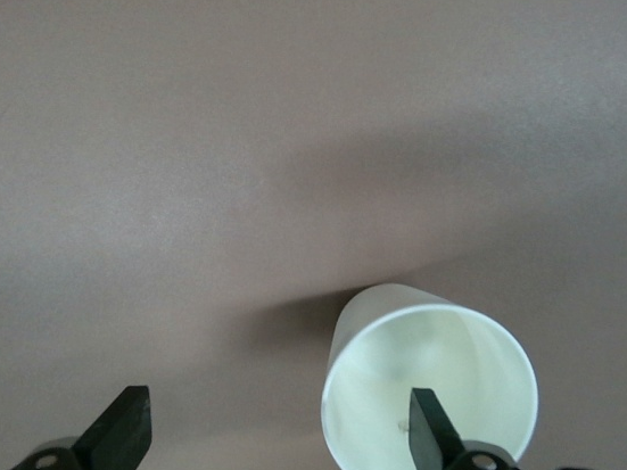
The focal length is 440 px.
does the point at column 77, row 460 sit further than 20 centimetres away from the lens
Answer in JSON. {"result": false}
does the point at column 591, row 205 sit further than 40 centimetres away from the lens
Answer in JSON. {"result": false}
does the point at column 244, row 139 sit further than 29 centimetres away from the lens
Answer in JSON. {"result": false}
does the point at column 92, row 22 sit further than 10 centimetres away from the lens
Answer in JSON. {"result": true}
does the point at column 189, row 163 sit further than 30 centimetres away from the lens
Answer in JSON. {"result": false}
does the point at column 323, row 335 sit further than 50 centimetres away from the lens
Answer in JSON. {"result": false}
